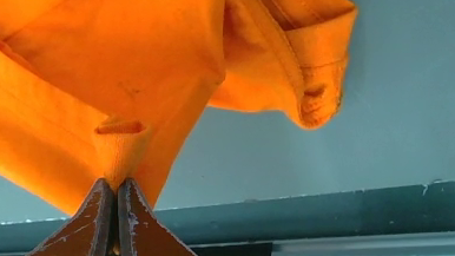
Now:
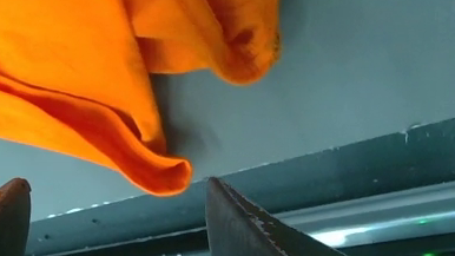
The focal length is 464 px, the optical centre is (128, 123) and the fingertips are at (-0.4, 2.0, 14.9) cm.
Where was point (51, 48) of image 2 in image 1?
[128, 80]
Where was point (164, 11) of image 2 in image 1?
[261, 63]
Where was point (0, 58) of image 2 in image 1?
[75, 81]
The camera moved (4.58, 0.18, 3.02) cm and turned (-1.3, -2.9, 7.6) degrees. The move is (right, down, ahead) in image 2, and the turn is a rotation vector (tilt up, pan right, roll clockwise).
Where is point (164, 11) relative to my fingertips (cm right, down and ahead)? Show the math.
Same point in image 1: (261, 63)
Lens distortion: small
Corrected for the turn = (261, 63) rotated by (1.3, 2.9, -7.6) degrees = (277, 32)
Shift in x = 277 - 164 = 113 px
Pixels from centre = 277 - 128 = 149 px
Depth = (focal length * move right - pixels from centre * move ahead) / shift = (464 * 4.58 - 149 * 3.02) / 113 = (2125.12 - 449.98) / 113 = 1675.14 / 113 = 14.8 cm
Right of the camera = (x - centre x) * depth / focal length = (164 - 128) * 14.8 / 464 = 1.1 cm
Down from the camera = (y - centre y) * depth / focal length = (11 - 123) * 14.8 / 464 = -3.6 cm
Offset = (right, down, depth) - fingertips = (1.1, -3.6, 14.8) - (-0.4, 2.0, 14.9) = (1.5, -5.6, -0.1) cm
Is that point where the fingertips would close? no
